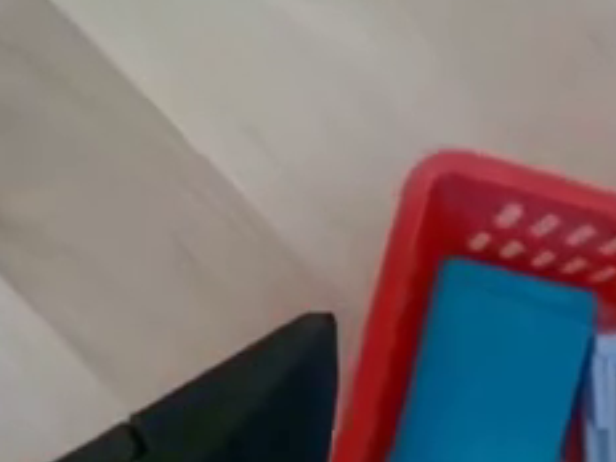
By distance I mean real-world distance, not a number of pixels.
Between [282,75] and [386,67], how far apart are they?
0.076 feet

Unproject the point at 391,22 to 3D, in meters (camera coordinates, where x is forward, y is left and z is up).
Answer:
(0.197, -0.019, 0.048)

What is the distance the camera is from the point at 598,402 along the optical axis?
176 millimetres

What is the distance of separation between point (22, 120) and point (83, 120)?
1.2cm

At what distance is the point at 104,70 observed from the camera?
19.8 cm

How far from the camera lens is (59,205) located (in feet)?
0.648

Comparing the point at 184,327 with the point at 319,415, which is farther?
the point at 184,327

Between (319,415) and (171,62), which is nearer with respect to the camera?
(319,415)

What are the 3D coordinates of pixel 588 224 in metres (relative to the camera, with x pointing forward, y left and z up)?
(0.148, -0.050, 0.001)

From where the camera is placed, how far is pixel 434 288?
6.95 inches

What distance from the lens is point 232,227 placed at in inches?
7.74

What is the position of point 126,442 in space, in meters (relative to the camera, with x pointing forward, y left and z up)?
(0.076, 0.014, -0.017)

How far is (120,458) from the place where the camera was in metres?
0.073

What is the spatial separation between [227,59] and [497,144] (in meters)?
0.064

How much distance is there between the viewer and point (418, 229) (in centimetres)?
13.9

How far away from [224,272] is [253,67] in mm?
46

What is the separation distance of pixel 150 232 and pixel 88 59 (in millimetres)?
40

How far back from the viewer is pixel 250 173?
0.197 metres

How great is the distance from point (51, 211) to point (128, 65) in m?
0.035

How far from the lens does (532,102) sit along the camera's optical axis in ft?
0.643
